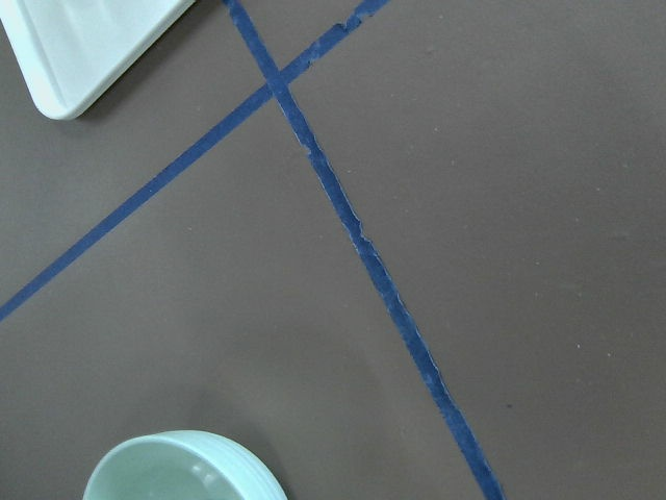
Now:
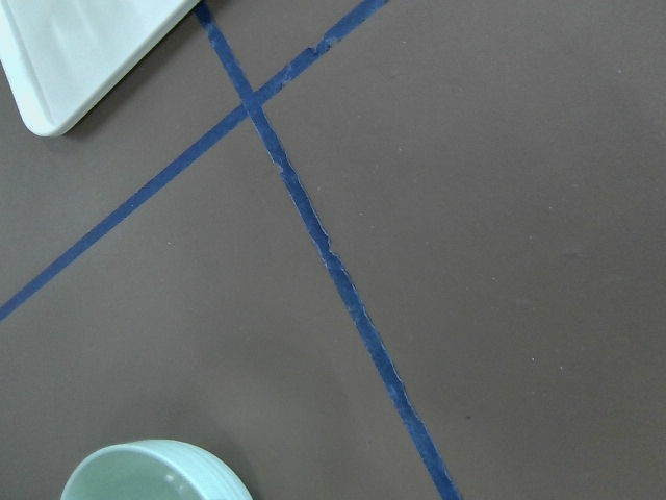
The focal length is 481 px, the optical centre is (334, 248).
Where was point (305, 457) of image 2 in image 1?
[336, 448]
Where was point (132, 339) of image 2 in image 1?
[152, 327]
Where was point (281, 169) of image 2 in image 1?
[309, 151]
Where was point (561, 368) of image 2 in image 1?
[608, 355]
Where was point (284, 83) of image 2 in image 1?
[312, 61]
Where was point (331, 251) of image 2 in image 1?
[363, 236]
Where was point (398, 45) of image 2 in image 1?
[434, 19]
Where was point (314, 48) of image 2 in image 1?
[344, 24]
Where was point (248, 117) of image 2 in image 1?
[273, 97]
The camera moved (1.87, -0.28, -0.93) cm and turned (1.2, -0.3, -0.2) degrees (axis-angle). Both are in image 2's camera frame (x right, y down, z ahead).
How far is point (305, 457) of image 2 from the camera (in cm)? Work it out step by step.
Match in image 1: (336, 448)
Lens distortion: small
Without the rotation = (336, 448) rotated by (-1.2, 0.3, 0.2) degrees = (338, 460)
Parallax in x = 338 - 305 = 33 px
Pixels from centre = 338 - 334 = 4 px
Depth = (focal length * move right - pixels from centre * move ahead) / parallax = (481 * 1.87 - 4 * (-0.93)) / 33 = (899.47 - (-3.72)) / 33 = 903.19 / 33 = 27.4 cm
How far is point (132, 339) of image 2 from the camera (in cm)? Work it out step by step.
Match in image 1: (152, 327)
Lens distortion: small
Without the rotation = (152, 327) rotated by (-1.2, 0.3, 0.2) degrees = (154, 337)
Parallax in x = 154 - 132 = 22 px
Pixels from centre = 154 - 334 = -180 px
Depth = (focal length * move right - pixels from centre * move ahead) / parallax = (481 * 1.87 - (-180) * (-0.93)) / 22 = (899.47 - 167.4) / 22 = 732.07 / 22 = 33.3 cm
